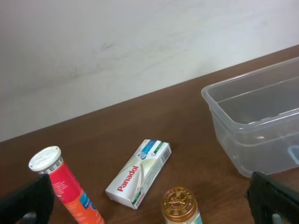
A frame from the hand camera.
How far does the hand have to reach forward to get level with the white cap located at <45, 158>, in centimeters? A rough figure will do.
Estimated 9 cm.

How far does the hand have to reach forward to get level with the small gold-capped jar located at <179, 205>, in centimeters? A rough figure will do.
Estimated 8 cm.

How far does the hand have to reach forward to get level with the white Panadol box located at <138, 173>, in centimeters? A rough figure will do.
Estimated 16 cm.

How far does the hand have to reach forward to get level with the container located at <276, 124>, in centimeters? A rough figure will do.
Estimated 12 cm.

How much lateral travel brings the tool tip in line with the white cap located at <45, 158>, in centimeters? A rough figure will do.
Approximately 11 cm left.

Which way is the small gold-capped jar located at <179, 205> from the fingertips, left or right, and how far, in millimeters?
Just about 29 mm right.

